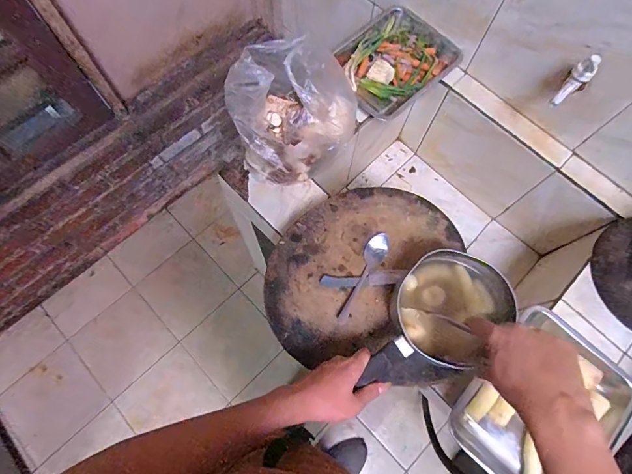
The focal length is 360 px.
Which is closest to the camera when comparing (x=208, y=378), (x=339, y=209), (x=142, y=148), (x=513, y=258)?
(x=339, y=209)

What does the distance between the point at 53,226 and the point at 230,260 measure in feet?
1.925

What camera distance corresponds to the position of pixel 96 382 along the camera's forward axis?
51.83 inches

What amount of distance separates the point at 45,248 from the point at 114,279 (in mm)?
317

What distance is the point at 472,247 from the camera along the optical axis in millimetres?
1014

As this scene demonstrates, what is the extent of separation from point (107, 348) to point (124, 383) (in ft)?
0.508

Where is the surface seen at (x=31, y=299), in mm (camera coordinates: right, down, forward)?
(-1033, 228, 1326)

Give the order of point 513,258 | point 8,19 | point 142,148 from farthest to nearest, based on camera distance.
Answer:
point 142,148 → point 513,258 → point 8,19

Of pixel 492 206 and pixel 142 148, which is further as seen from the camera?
pixel 142 148

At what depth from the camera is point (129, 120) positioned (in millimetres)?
1108

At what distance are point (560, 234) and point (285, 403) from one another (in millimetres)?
802

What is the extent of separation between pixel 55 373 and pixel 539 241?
163.5cm

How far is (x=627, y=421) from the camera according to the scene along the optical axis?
1.913 ft

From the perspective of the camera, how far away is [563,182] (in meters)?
0.806

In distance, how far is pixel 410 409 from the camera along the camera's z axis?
130.0 cm

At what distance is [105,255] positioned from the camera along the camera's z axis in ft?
4.705

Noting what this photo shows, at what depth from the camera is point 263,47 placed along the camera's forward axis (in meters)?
0.654

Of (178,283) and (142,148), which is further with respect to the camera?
(178,283)

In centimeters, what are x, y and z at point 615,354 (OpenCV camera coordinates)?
(54.0, 21.2, 65.9)

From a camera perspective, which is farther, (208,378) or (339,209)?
(208,378)

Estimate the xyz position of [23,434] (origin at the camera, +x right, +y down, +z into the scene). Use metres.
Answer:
(-1.009, 0.681, 1.257)

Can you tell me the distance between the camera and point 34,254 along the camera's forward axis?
1.195 meters

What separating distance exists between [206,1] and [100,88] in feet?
1.371
